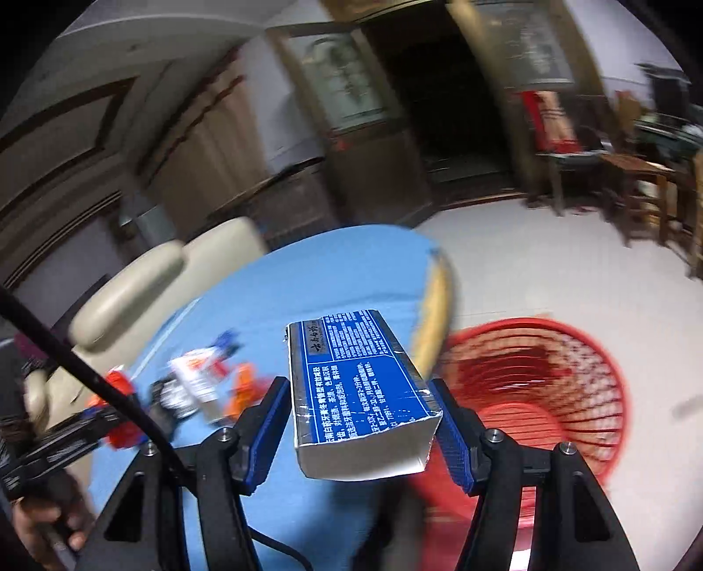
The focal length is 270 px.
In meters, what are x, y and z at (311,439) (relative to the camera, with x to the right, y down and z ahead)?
(-0.014, 0.041, 0.078)

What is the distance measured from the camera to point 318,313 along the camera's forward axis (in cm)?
33.9

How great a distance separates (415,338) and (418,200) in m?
2.306

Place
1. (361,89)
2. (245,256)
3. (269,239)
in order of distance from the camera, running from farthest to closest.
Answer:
1. (269,239)
2. (361,89)
3. (245,256)

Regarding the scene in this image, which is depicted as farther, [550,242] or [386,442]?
[550,242]

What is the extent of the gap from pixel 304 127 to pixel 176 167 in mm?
2345

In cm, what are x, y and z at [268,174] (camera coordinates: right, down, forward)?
(-101.6, -157.5, 278.7)

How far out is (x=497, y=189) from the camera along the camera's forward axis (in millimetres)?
2273

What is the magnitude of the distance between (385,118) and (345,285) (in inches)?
84.62

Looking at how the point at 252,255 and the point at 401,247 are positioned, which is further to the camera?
the point at 252,255

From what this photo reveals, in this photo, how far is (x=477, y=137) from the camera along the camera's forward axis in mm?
2697

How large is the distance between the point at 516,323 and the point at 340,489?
249 millimetres

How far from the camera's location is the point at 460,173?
3150 mm

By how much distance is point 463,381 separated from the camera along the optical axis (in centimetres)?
33.0

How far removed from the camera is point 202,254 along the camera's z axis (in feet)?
3.045

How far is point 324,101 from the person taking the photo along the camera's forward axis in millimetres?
1536

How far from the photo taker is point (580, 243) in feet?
3.740
